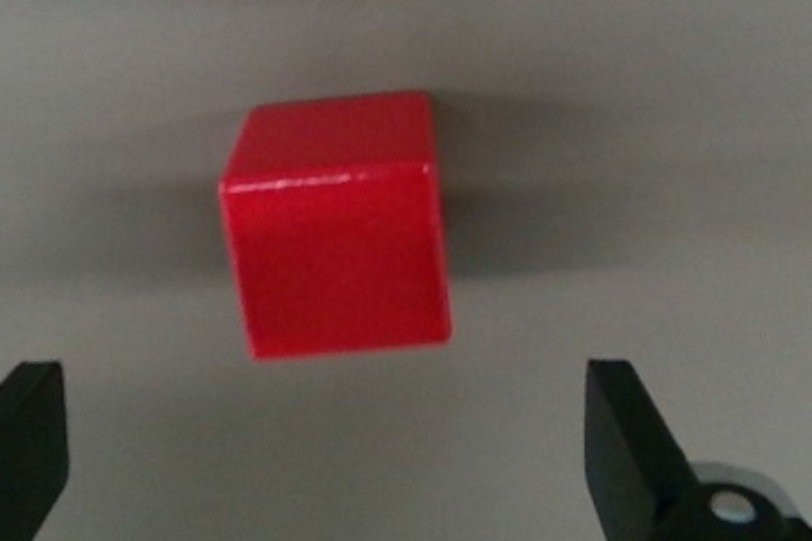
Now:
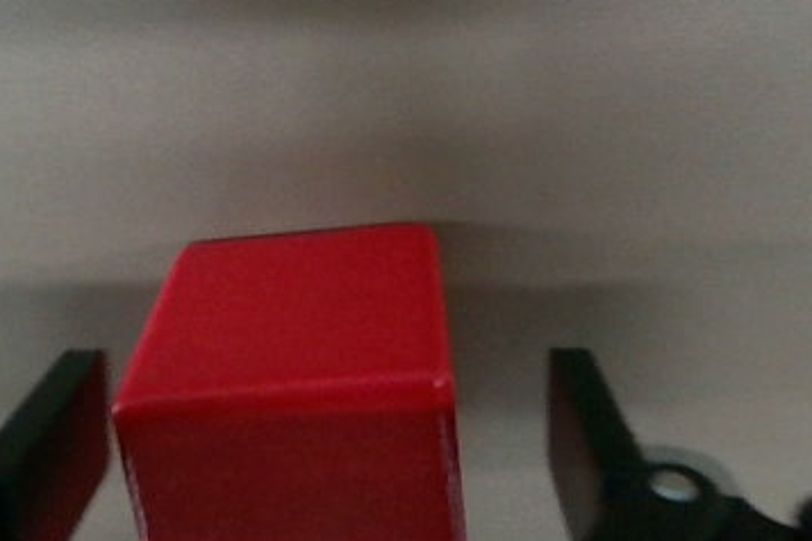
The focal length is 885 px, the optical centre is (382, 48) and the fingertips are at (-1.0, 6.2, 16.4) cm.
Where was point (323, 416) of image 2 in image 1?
[353, 192]
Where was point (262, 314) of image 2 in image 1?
[311, 141]
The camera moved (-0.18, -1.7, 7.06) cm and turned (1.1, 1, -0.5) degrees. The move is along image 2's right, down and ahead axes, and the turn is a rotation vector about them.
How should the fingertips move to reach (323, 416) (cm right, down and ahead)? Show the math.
In image 1: (353, 192)
Lens distortion: small
Corrected for the turn = (353, 192) rotated by (-1.1, -1, 0.5) degrees = (336, 209)
Shift in y = 209 - 416 = -207 px
Pixels from centre = 209 - 48 = 161 px
Depth = (focal length * move down - pixels from centre * move ahead) / shift = (885 * (-1.7) - 161 * 7.06) / (-207) = (-1504.5 - 1136.66) / (-207) = -2641.16 / (-207) = 12.8 cm
Right of the camera = (x - centre x) * depth / focal length = (323 - 382) * 12.8 / 885 = -0.9 cm
Down from the camera = (y - centre y) * depth / focal length = (416 - 48) * 12.8 / 885 = 5.3 cm
From the fingertips = (right, down, depth) - fingertips = (-0.9, 5.3, 12.8) - (-1.0, 6.2, 16.4) = (0.1, -0.9, -3.6) cm
Between the fingers? maybe
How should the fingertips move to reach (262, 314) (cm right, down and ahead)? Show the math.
In image 1: (311, 141)
Lens distortion: small
Corrected for the turn = (311, 141) rotated by (-1.1, -1, 0.5) degrees = (294, 158)
Shift in y = 158 - 314 = -156 px
Pixels from centre = 158 - 48 = 110 px
Depth = (focal length * move down - pixels from centre * move ahead) / shift = (885 * (-1.7) - 110 * 7.06) / (-156) = (-1504.5 - 776.6) / (-156) = -2281.1 / (-156) = 14.6 cm
Right of the camera = (x - centre x) * depth / focal length = (262 - 382) * 14.6 / 885 = -2.0 cm
Down from the camera = (y - centre y) * depth / focal length = (314 - 48) * 14.6 / 885 = 4.4 cm
From the fingertips = (right, down, depth) - fingertips = (-2.0, 4.4, 14.6) - (-1.0, 6.2, 16.4) = (-1.0, -1.8, -1.8) cm
Between the fingers? no
